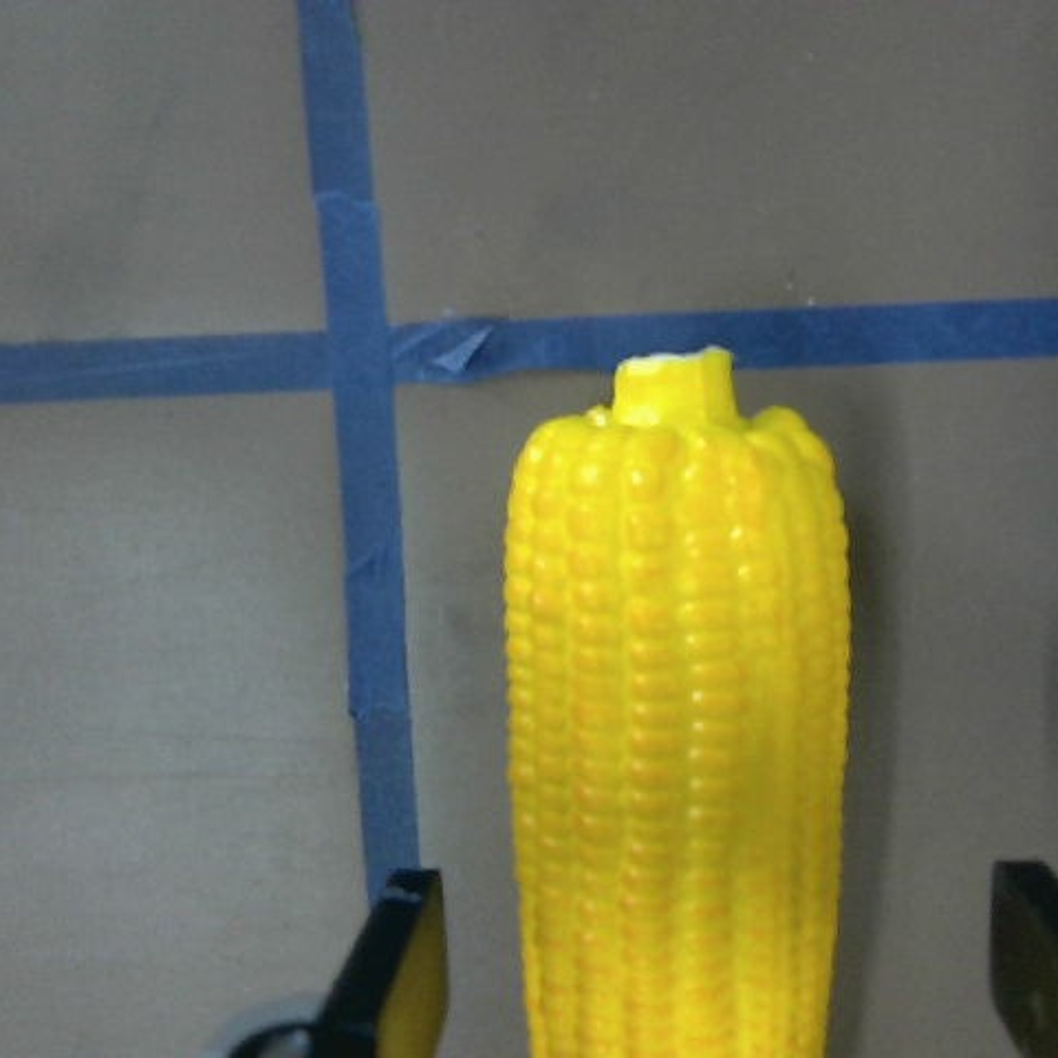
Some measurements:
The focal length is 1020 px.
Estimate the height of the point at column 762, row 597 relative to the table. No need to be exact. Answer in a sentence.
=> It's 4 cm up.
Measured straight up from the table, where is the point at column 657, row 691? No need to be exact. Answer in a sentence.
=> Its height is 4 cm.
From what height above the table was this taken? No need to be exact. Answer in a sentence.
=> It's 18 cm up.
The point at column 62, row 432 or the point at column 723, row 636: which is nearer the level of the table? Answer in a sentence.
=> The point at column 62, row 432 is lower.
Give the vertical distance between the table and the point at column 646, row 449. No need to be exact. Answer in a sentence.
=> Its height is 4 cm.
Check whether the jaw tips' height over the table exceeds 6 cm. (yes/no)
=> No.
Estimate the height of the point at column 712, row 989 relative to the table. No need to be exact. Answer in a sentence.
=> Its height is 4 cm.
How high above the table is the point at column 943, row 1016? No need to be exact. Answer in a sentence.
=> It's 0 cm up.
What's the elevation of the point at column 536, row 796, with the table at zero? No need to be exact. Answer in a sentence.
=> Its height is 3 cm.
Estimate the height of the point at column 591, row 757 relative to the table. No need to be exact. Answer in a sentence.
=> It's 4 cm up.
